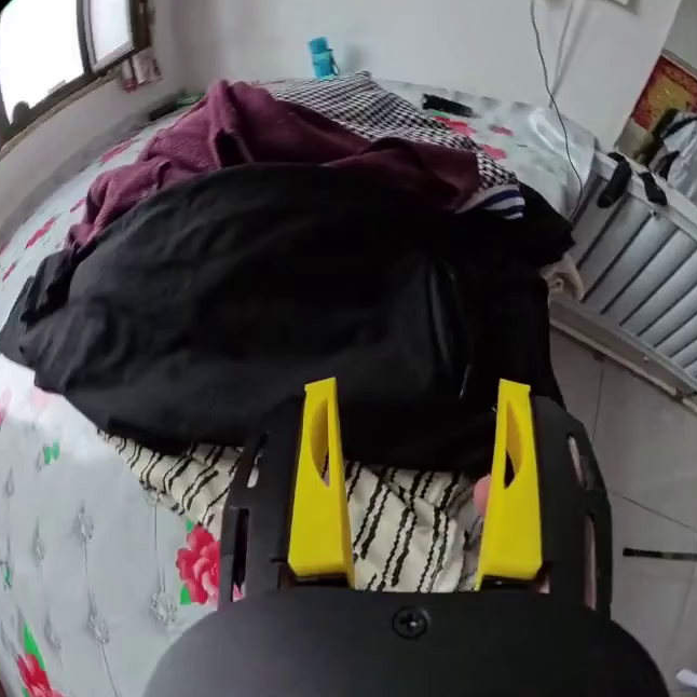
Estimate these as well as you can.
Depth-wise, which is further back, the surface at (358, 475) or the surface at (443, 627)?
The surface at (358, 475).
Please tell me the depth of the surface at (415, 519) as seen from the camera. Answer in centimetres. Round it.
Around 23 centimetres.
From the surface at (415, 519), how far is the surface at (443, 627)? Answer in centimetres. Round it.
Around 23 centimetres.
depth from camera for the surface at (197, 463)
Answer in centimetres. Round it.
Around 27 centimetres.
